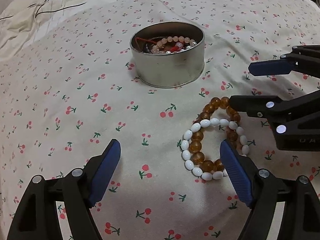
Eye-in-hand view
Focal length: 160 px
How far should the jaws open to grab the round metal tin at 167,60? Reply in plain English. The round metal tin at 167,60 measures 3.4 inches across.
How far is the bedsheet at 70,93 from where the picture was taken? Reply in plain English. The picture puts the bedsheet at 70,93 at a depth of 7.7 inches.
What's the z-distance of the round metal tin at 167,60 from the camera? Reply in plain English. From the viewpoint of this photo, the round metal tin at 167,60 is 6.4 inches away.
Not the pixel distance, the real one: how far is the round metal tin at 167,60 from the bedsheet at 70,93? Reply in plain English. A straight line from the round metal tin at 167,60 to the bedsheet at 70,93 would be 6.0 inches long.
